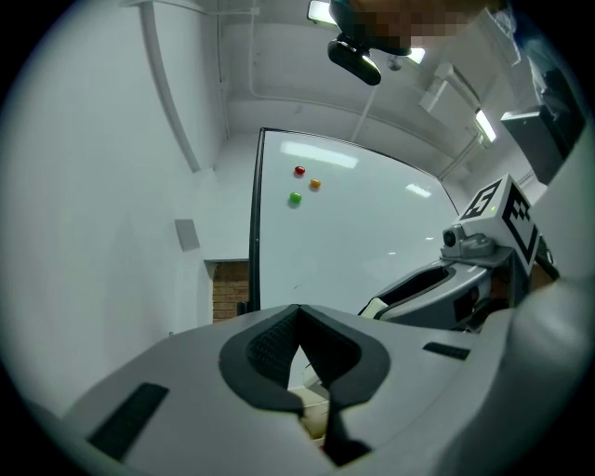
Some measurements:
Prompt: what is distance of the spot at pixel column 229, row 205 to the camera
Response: 109.1 centimetres

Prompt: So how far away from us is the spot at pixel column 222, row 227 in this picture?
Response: 101.5 centimetres

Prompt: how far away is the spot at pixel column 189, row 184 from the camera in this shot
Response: 90.2 centimetres

